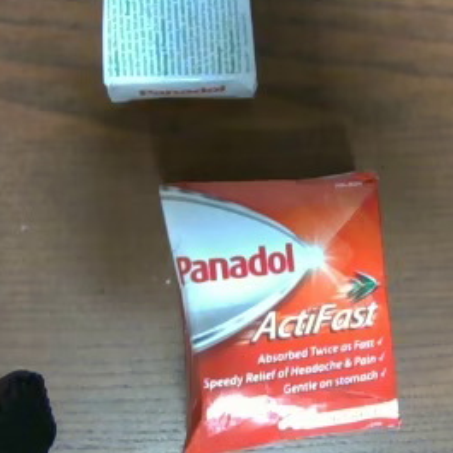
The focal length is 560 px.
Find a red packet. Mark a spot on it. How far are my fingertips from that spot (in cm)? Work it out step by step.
Where the fingertips would meet: at (294, 397), depth ~ 9.5 cm
Red packet: at (274, 240), depth ~ 17.0 cm
Forward = object depth - fingertip depth = 17.0 - 9.5 = 7.5 cm
Right of the fingertips ~ -0.7 cm
Down from the fingertips ~ -2.2 cm
Total distance = sqrt(forward**2 + right**2 + down**2) = sqrt(7.5**2 + (-0.7)**2 + (-2.2)**2) = 7.8 cm
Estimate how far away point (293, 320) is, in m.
0.167
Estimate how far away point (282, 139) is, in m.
0.208
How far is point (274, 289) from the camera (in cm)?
16.7
